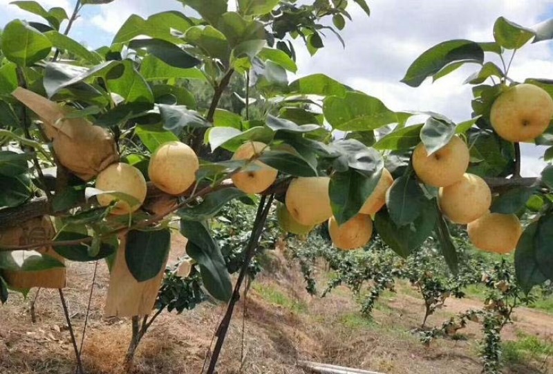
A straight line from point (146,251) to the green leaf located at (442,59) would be 0.510 m long.
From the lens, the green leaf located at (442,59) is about 1.179 m away.
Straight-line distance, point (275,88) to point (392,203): 0.286 m.
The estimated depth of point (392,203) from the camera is 1.060 m.
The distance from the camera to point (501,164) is 1.237 m.
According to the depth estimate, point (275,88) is 1.227 m from the camera.
